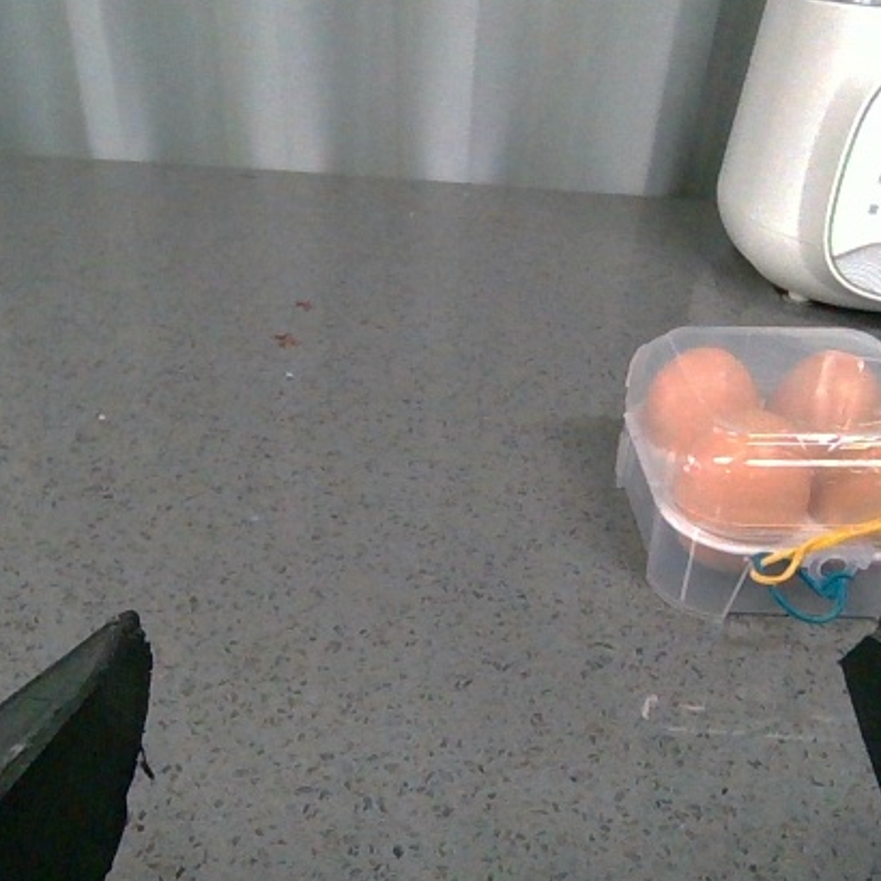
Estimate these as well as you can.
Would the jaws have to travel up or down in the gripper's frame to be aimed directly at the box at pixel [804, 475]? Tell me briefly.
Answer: It's down in the gripper's frame.
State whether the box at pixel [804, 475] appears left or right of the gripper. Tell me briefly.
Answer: Right, as far as I can tell.
